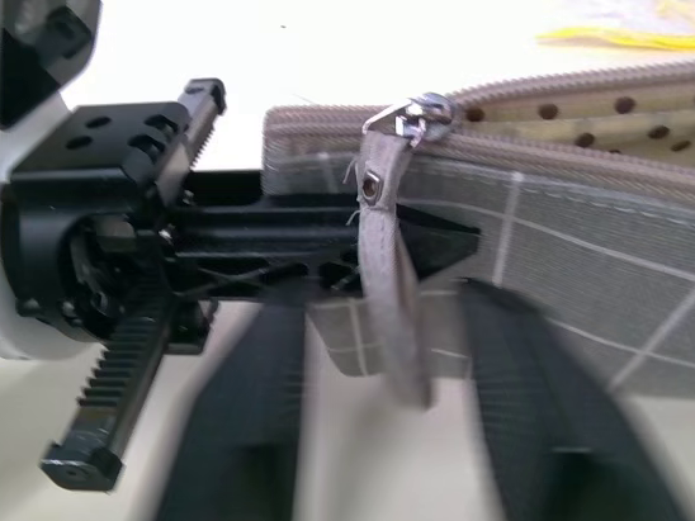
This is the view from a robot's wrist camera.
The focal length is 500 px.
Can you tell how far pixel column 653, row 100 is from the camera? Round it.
0.11 m
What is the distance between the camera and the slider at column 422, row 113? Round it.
0.10 m
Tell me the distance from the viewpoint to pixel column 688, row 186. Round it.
0.11 m
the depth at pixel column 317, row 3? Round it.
0.52 m
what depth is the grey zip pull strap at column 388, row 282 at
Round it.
0.10 m
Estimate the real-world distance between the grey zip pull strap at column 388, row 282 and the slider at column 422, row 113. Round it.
0.04 m
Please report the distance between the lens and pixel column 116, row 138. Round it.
0.11 m
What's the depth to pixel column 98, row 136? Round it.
0.11 m
